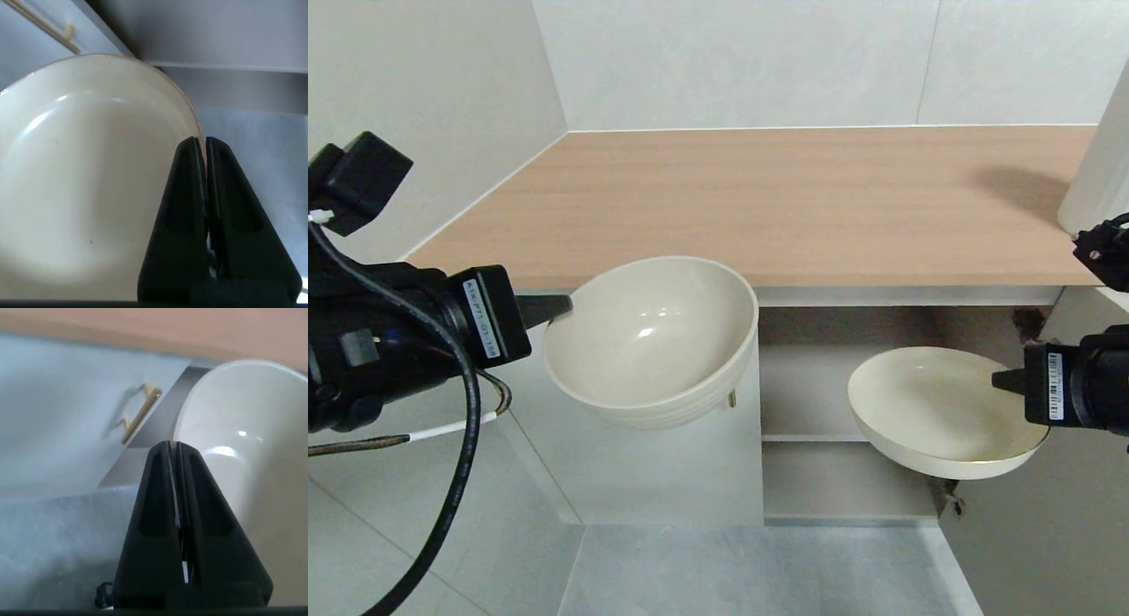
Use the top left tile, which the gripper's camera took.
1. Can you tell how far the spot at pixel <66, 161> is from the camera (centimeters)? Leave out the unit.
17.8
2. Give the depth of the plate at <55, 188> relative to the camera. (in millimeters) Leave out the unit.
175
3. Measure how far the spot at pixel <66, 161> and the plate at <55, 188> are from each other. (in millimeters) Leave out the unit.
17
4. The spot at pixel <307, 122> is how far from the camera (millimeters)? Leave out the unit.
784
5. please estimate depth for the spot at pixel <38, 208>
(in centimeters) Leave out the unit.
17.3
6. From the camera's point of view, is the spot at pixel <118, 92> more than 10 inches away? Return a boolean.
false
